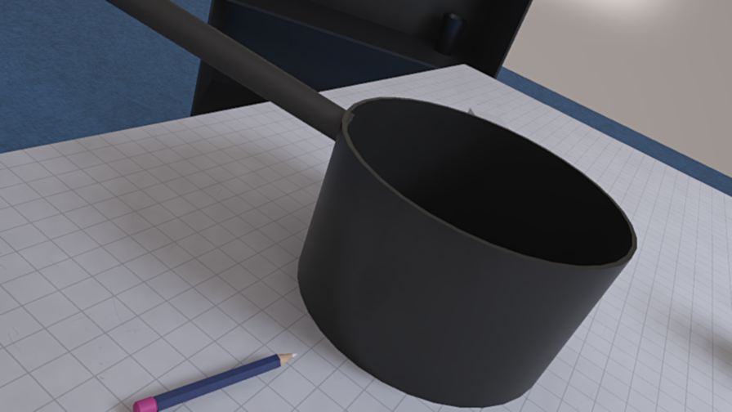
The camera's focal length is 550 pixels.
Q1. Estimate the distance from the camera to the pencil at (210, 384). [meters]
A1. 0.277 meters.

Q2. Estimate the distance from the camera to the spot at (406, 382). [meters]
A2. 0.322 meters.

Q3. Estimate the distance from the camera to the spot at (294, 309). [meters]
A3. 0.354 meters.

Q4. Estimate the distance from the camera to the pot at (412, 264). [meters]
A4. 0.287 meters.

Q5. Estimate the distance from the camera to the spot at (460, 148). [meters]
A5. 0.452 meters.

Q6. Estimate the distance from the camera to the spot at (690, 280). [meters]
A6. 0.596 meters.

